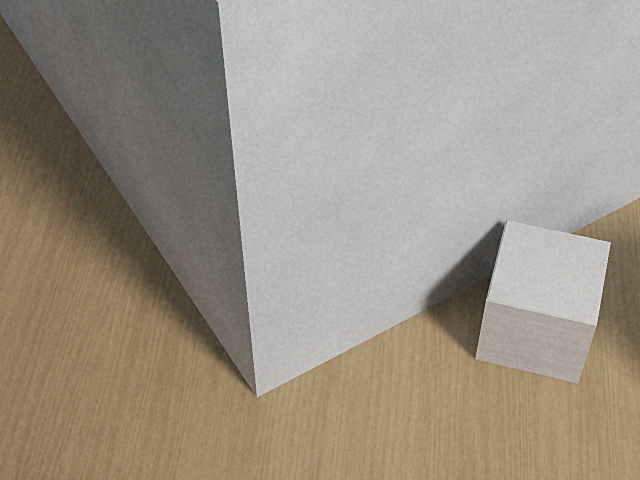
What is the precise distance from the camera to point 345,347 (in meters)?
0.509

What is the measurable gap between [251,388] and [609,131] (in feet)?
0.652

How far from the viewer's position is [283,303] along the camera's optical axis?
455 millimetres

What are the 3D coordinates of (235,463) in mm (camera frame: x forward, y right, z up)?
(475, -36, -95)

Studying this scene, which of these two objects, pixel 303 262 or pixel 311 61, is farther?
pixel 303 262

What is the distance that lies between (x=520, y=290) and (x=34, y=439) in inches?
8.62

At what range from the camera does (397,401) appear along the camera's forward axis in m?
0.494

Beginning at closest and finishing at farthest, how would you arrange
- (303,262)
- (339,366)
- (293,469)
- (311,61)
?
(311,61)
(303,262)
(293,469)
(339,366)

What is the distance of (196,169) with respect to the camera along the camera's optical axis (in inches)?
16.70

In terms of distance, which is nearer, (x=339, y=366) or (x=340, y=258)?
(x=340, y=258)

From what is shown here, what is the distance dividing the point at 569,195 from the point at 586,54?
3.66 inches

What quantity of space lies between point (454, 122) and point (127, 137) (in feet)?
0.515

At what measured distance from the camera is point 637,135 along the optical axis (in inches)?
20.53

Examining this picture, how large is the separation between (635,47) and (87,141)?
0.940ft

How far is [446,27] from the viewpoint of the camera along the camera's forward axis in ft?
1.281

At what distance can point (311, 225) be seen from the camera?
0.428m

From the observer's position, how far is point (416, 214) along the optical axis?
0.464 meters

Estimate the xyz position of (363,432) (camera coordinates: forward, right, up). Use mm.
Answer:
(484, 19, -84)

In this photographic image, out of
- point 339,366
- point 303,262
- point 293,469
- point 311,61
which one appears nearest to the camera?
point 311,61

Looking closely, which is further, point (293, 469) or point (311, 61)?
point (293, 469)

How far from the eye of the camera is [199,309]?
1.720 ft

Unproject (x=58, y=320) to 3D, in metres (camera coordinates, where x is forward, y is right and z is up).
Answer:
(0.523, -0.123, -0.038)

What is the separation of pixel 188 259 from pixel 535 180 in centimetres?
15.9
